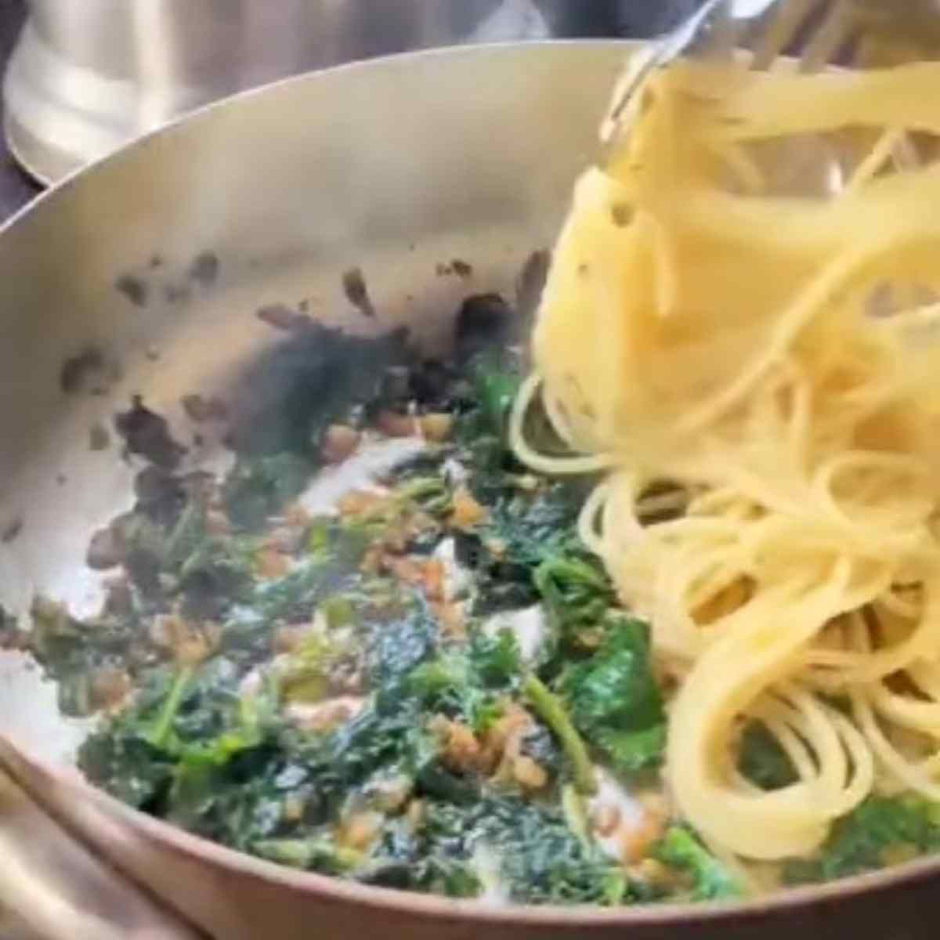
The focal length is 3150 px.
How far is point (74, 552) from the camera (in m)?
0.794
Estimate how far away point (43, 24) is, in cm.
92.6
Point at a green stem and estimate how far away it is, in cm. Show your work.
Pixel: (562, 732)
Edges: (530, 676), (596, 791)
Size in the image = √((596 - 530)² + (791 - 676)²) = 133 px
True size ≈ 3.1 cm
Depth = focal length × true size / size in the image = 3150 × 3.1 / 133 = 73.4 cm
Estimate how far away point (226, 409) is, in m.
0.834
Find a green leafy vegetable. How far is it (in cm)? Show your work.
Pixel: (620, 696)
Edges: (608, 617), (629, 770)
Size in the image = √((629 - 608)² + (770 - 617)²) = 154 px
True size ≈ 3.6 cm
Depth = focal length × true size / size in the image = 3150 × 3.6 / 154 = 73.6 cm
